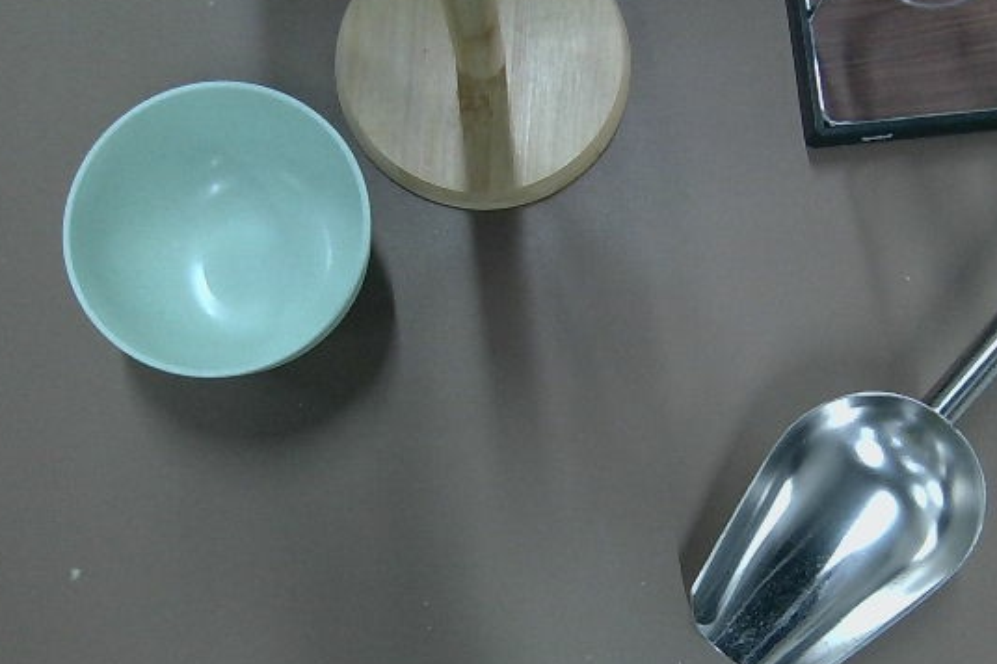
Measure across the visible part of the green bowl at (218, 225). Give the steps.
True size ≈ 13.4 cm
Opposite edges: (64, 230), (371, 230)
Apparent size = 371 − 64 = 307 px
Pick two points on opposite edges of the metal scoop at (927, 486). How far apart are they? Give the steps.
True size ≈ 8.6 cm
Opposite edges: (850, 394), (975, 544)
Apparent size = √((975 − 850)² + (544 − 394)²) = 195 px
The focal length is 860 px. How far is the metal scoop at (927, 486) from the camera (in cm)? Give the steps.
Distance = focal length × true size / apparent size = 860 × 8.6 / 195 = 37.9 cm
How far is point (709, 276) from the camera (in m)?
0.435
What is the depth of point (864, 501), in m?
0.400
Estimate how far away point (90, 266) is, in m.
0.382
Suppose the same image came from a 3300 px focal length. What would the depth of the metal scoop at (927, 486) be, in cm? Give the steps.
Distance = focal length × true size / apparent size = 3300 × 8.6 / 195 = 145.5 cm
